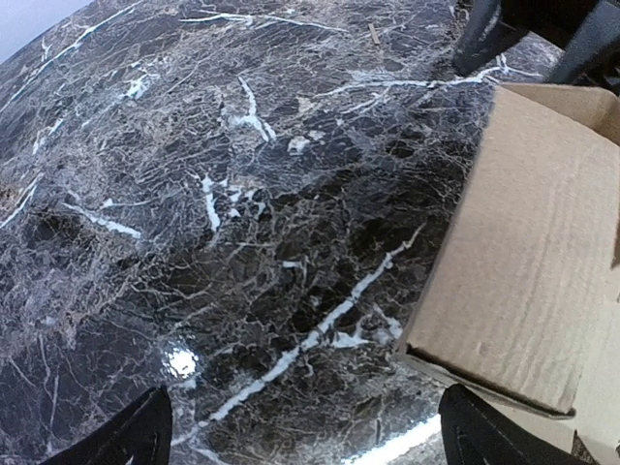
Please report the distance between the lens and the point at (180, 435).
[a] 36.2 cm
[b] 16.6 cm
b
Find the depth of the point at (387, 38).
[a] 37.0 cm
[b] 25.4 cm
b
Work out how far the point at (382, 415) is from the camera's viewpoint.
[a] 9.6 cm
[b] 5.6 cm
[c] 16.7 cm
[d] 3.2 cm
c
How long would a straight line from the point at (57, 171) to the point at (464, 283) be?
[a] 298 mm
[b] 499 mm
a
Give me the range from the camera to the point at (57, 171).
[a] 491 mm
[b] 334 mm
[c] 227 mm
c
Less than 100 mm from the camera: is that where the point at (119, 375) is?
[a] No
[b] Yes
a
